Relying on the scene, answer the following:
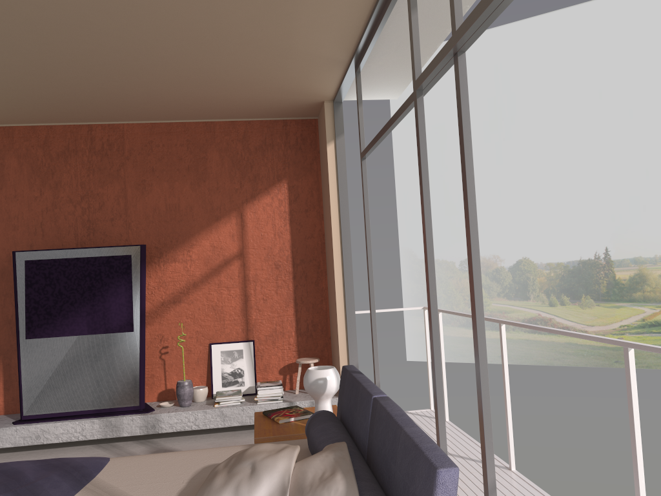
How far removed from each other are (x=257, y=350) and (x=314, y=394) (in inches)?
107

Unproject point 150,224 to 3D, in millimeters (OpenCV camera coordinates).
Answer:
(-1855, -243, 5906)

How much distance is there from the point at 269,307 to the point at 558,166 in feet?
56.7

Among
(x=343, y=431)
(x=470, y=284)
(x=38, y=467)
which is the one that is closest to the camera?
(x=470, y=284)

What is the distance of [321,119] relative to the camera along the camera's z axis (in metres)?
5.87

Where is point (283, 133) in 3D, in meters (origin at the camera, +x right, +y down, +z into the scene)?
(-0.51, -1.23, 6.13)

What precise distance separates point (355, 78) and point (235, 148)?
188cm

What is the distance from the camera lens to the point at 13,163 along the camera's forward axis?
227 inches

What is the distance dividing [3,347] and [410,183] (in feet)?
63.5

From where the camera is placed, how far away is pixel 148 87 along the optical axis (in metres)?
4.93

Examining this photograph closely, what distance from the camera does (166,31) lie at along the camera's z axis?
3.86 m

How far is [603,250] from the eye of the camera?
19669 millimetres

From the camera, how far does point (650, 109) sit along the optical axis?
18952mm

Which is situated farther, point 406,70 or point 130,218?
point 130,218

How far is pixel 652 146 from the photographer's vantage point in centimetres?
1891

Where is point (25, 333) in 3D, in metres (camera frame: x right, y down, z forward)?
(-2.82, 0.79, 5.28)

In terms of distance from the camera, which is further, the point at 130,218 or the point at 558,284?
the point at 558,284

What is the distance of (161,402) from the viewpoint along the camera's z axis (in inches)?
227

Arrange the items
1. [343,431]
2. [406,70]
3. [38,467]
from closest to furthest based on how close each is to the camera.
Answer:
1. [343,431]
2. [38,467]
3. [406,70]

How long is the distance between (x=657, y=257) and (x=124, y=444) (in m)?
18.6

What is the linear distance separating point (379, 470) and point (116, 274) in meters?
4.06

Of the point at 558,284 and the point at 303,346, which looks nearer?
the point at 303,346

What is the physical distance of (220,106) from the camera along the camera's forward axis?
5587mm
